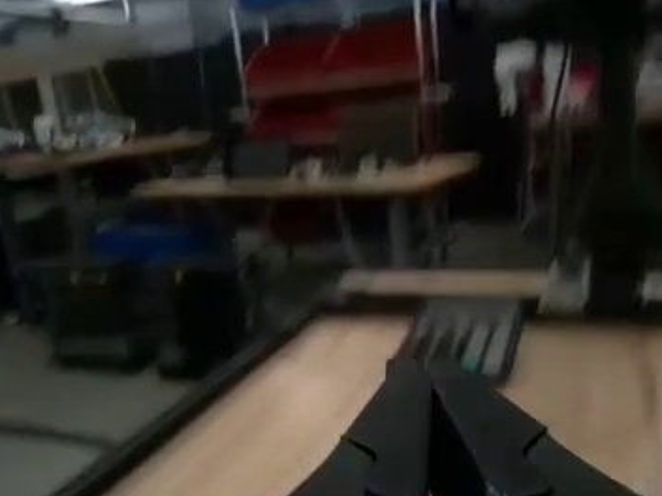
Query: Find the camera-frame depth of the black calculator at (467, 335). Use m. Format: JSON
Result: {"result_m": 0.63}
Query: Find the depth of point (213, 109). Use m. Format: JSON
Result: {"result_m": 4.26}
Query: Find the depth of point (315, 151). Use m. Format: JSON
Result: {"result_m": 3.43}
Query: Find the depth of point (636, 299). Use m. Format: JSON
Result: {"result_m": 0.66}
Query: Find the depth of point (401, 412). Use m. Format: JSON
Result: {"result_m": 0.08}
